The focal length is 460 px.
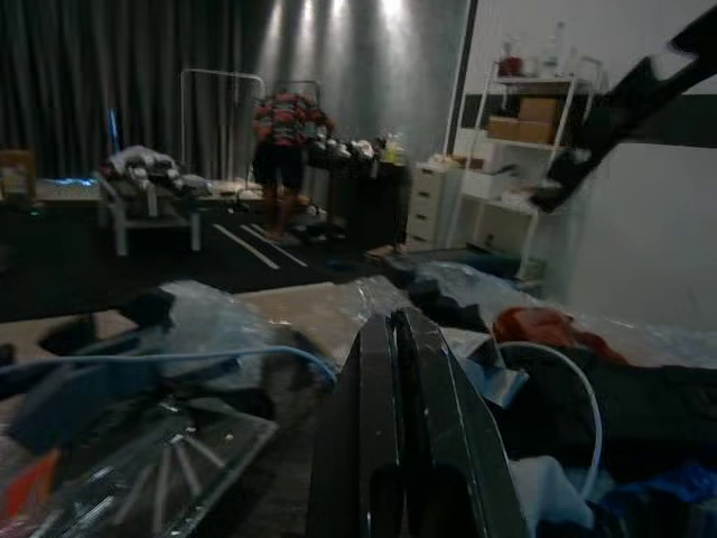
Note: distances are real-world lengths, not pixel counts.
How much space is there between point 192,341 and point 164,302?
50 millimetres

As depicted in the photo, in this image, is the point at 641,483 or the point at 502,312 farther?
the point at 502,312

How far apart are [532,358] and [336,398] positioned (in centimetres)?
33.9

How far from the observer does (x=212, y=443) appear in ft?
0.91

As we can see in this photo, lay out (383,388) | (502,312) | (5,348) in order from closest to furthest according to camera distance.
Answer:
(383,388) < (5,348) < (502,312)

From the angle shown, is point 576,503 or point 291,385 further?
point 291,385

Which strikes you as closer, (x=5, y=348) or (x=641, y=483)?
(x=641, y=483)

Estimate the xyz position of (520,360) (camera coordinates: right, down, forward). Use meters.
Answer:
(0.126, 0.076, 0.376)

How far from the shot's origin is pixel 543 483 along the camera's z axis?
22.8 cm

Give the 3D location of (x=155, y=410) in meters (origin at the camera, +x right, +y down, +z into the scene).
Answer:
(-0.137, 0.094, 0.298)

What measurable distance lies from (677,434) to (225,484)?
11.99 inches

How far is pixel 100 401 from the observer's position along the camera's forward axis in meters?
0.30

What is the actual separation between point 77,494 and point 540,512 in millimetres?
237

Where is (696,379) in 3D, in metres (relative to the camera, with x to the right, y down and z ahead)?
(0.267, 0.091, 0.372)

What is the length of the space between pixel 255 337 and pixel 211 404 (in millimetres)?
65

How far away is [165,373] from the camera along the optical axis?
324mm

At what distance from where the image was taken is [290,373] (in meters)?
0.36

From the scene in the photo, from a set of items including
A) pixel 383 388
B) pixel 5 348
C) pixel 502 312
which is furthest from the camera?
pixel 502 312

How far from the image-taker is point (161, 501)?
9.27 inches

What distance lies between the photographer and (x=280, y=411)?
31.7 cm

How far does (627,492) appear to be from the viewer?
27.4cm

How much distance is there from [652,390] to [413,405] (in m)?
0.37

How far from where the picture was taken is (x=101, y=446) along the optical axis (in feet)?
0.89
